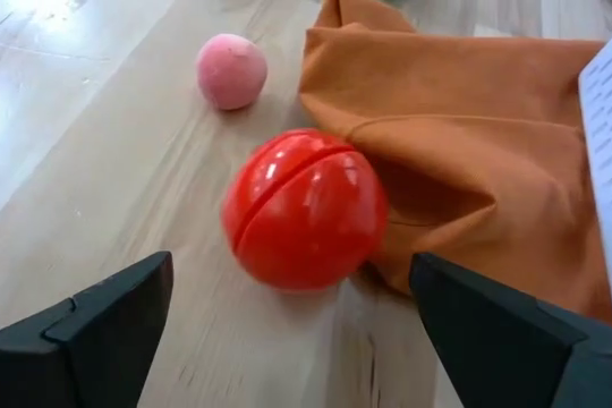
Of the pink ball at pixel (231, 70) and the red tomato-like ball at pixel (304, 210), the camera is closer to the red tomato-like ball.
To grasp the pink ball at pixel (231, 70), the gripper must open about 32mm.
The real-world width of the red tomato-like ball at pixel (304, 210) is close to 52mm.
distance from the red tomato-like ball at pixel (304, 210) to the pink ball at pixel (231, 70) is roughly 88mm
